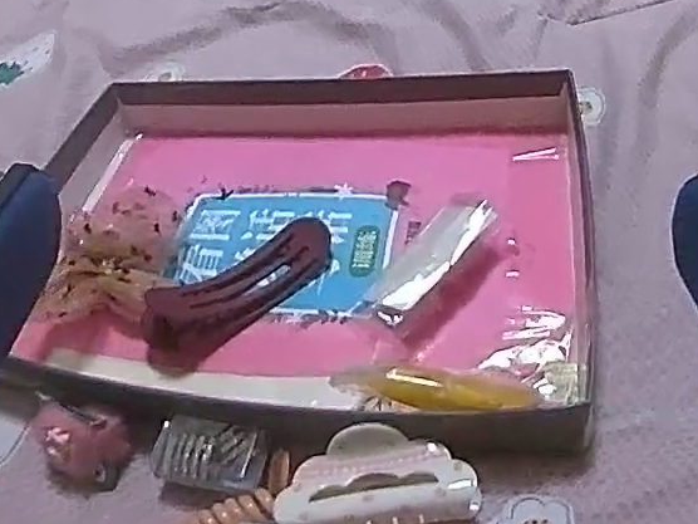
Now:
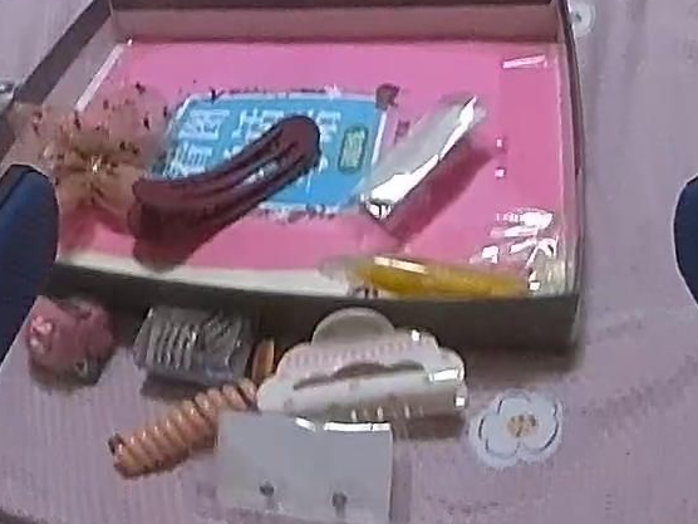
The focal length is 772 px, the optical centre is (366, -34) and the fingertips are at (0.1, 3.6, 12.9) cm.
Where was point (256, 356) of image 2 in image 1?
[272, 466]
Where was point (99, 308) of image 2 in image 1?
[116, 418]
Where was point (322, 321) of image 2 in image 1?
[336, 434]
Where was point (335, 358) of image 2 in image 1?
[350, 470]
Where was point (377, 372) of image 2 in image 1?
[391, 484]
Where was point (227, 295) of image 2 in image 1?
[242, 409]
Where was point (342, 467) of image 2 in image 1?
out of view
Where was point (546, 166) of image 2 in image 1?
[558, 265]
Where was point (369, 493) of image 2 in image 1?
out of view
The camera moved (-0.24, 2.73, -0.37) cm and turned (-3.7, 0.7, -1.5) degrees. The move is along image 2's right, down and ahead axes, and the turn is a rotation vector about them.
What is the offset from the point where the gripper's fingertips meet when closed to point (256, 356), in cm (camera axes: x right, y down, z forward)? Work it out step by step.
In image 1: (272, 466)
Lens distortion: too large to triangulate
Depth by eye: about 27.6 cm
Right of the camera: about -4.4 cm
Down from the camera: about 15.4 cm
From the fingertips = (right, down, depth) - fingertips = (-4.4, 15.4, 27.6) - (0.1, 3.6, 12.9) = (-4.5, 11.8, 14.7) cm
Between the fingers? no
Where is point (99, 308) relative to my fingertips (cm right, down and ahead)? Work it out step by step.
In image 1: (116, 418)
Lens distortion: too large to triangulate
Depth by eye: about 29.2 cm
Right of the camera: about -11.4 cm
Down from the camera: about 14.6 cm
From the fingertips = (right, down, depth) - fingertips = (-11.4, 14.6, 29.2) - (0.1, 3.6, 12.9) = (-11.5, 11.0, 16.3) cm
Between the fingers? no
